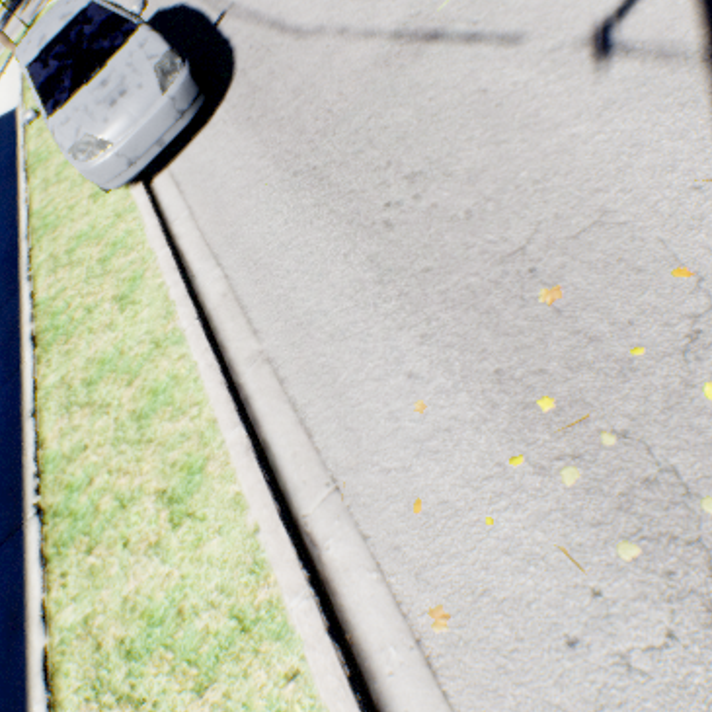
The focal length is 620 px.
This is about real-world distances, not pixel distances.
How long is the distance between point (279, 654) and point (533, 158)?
3311 millimetres

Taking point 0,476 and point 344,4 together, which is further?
point 344,4

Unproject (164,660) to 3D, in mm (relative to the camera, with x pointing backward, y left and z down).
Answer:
(-3749, 1158, 1802)

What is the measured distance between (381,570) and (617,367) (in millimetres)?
1566

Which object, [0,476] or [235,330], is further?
[0,476]

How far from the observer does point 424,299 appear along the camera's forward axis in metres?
4.09

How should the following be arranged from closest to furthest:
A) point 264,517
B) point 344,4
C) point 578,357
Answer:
point 578,357
point 264,517
point 344,4

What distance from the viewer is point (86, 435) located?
5.35 metres

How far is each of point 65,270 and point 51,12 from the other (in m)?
3.88

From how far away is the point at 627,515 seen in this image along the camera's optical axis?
2.91m

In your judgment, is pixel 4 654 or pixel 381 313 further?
pixel 4 654

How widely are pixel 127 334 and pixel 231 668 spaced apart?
10.9 ft

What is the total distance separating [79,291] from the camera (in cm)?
685

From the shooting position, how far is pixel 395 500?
3.55 metres

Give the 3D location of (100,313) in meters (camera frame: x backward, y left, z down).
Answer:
(-6.29, 2.72, -0.46)

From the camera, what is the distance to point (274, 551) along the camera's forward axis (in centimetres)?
368

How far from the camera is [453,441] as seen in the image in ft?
11.5

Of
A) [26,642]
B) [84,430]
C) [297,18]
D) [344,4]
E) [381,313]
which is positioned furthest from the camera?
[297,18]

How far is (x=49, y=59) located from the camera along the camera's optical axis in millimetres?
7387

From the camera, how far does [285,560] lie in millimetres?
3608

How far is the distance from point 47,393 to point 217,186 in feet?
9.14

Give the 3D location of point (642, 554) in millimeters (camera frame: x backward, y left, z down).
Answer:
(-2811, -1154, 804)

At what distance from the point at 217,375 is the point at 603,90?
3.26m
